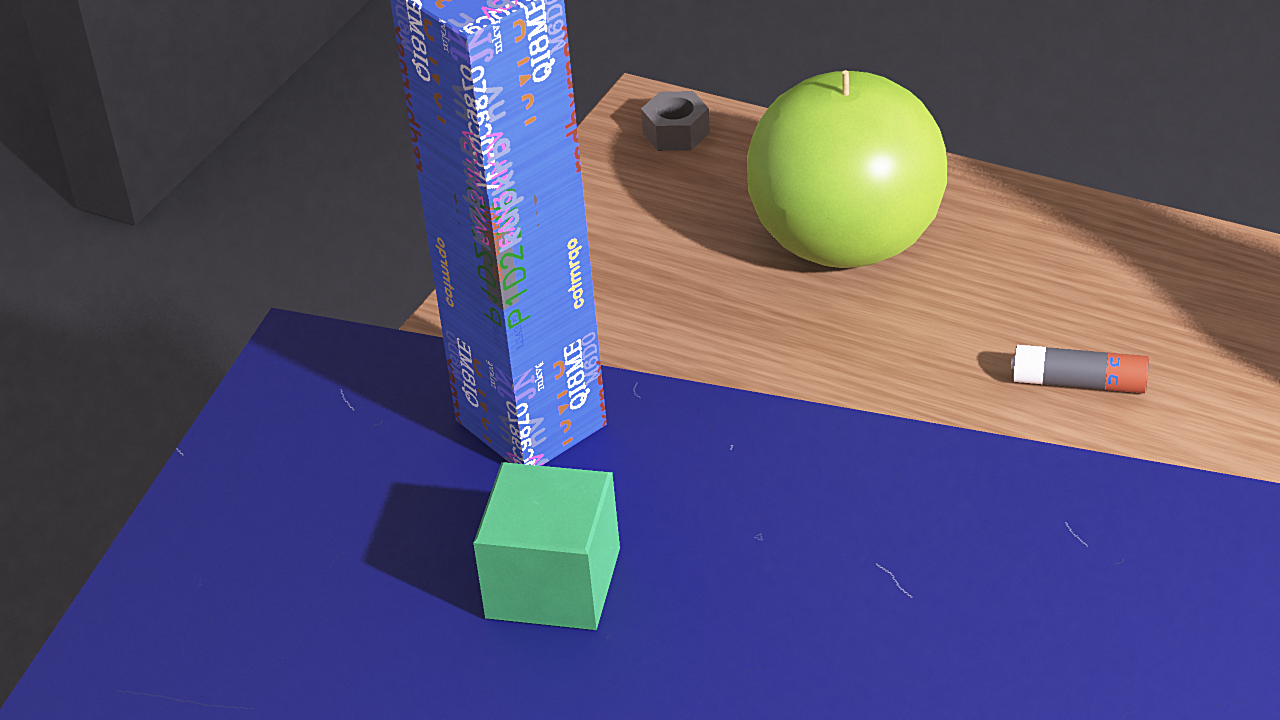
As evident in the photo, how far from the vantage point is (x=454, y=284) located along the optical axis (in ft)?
2.881

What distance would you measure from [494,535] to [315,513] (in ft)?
0.330

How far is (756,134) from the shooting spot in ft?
3.194

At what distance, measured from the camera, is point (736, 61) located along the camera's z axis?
2.337 meters

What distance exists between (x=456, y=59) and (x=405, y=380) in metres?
0.196

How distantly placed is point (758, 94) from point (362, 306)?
1.479 feet

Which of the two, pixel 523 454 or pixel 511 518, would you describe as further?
pixel 523 454

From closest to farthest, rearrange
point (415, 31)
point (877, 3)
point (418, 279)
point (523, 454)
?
point (415, 31) → point (523, 454) → point (418, 279) → point (877, 3)

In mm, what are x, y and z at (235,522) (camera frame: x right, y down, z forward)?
(-150, 60, 903)

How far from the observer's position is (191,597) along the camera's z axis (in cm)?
87.5

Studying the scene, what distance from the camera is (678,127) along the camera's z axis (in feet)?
3.453

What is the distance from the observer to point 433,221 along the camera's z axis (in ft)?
2.843

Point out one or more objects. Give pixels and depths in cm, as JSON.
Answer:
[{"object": "block", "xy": [547, 545], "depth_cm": 82.7}, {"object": "nut", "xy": [675, 120], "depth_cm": 105.5}]

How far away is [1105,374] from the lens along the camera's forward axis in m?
0.919

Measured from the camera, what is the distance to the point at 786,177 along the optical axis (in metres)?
0.952

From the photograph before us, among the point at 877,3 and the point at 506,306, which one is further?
the point at 877,3

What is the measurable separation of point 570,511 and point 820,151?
0.194m

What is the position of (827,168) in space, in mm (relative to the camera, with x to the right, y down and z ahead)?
(73, -74, 943)
